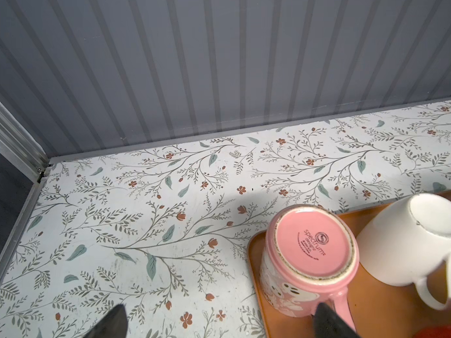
Between the pink mug located at [309, 266] and the white mug located at [413, 236], which would max() with key set to pixel x return, the pink mug located at [309, 266] or the white mug located at [413, 236]? The white mug.
Which way in the image would the white mug located at [413, 236] need to slide to cover the pink mug located at [309, 266], left or right? Left.
